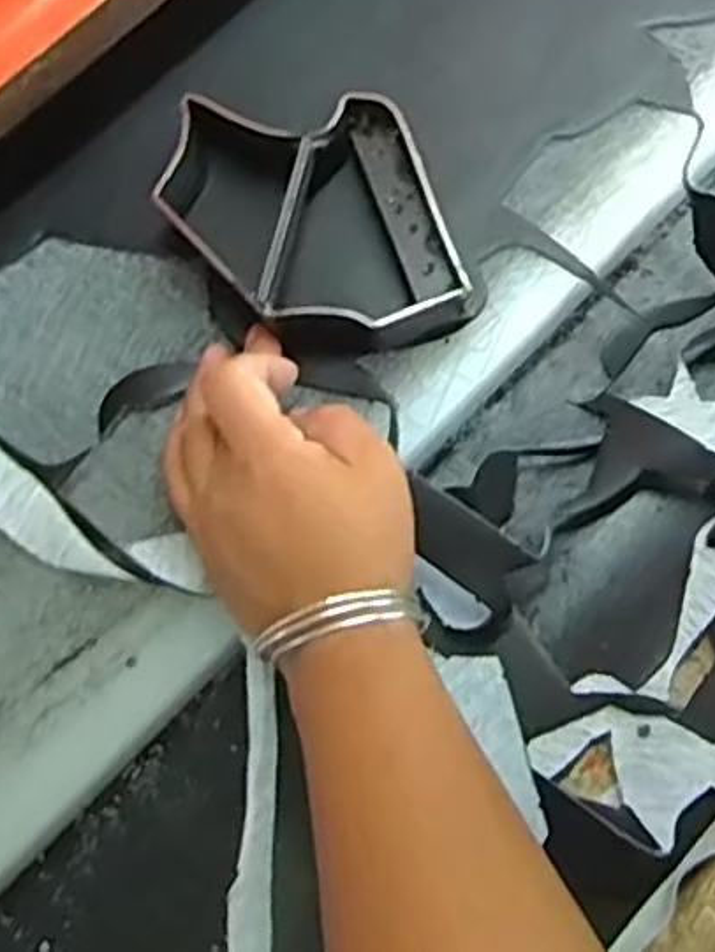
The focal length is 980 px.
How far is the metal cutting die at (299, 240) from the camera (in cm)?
43.5
